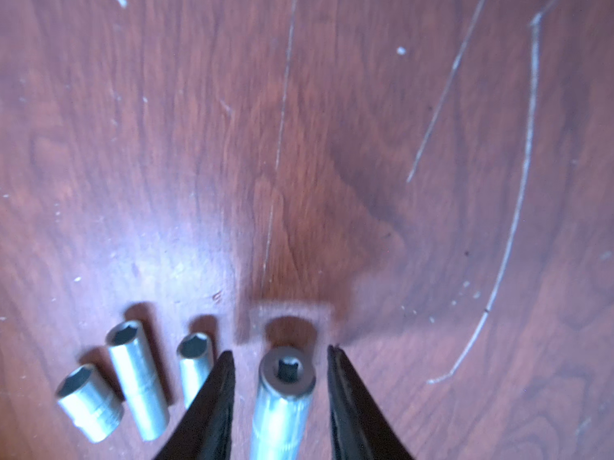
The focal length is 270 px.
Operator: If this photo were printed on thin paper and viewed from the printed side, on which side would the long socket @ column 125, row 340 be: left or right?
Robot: left
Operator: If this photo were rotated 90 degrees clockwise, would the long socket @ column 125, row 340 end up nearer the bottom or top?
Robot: top
